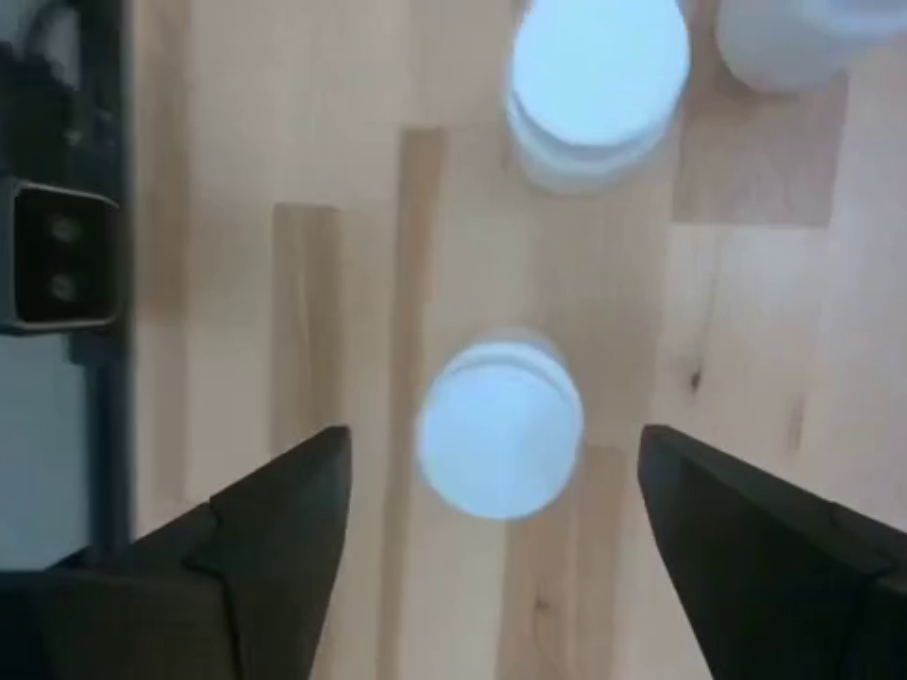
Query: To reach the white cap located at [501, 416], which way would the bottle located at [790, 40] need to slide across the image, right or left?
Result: left
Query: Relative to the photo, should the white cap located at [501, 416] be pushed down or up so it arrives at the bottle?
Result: up
